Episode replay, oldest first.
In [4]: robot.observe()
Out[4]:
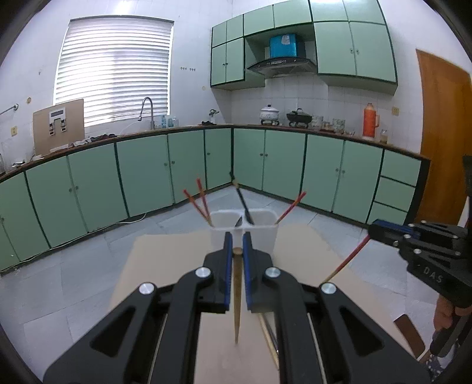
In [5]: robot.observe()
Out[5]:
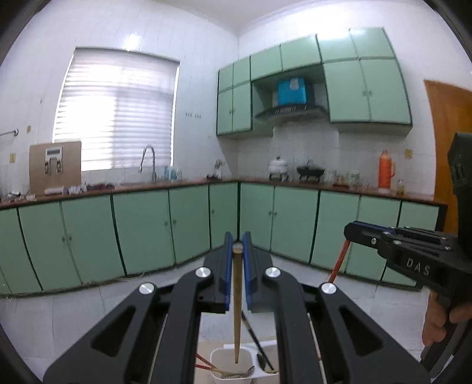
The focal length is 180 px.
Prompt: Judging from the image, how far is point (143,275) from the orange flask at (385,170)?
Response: 2.26 m

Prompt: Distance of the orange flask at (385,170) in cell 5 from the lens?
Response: 1.10 m

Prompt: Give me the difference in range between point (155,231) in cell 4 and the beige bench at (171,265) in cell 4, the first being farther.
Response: 0.98 m

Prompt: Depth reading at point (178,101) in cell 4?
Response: 2.03 m

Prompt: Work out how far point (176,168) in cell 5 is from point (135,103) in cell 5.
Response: 0.95 m

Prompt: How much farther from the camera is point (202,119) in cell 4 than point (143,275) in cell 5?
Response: 1.04 m

